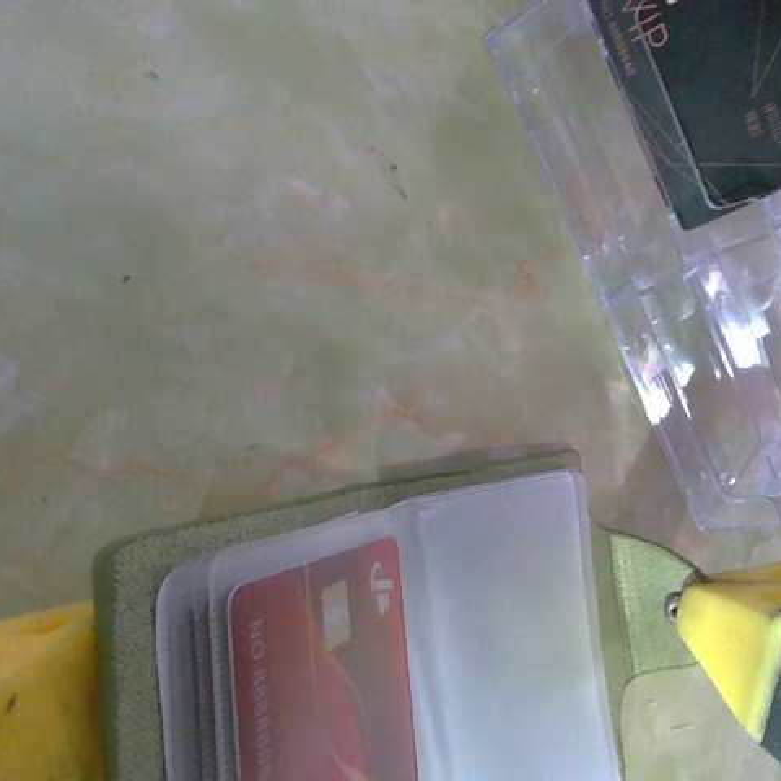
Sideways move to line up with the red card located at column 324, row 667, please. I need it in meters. 0.024 meters left
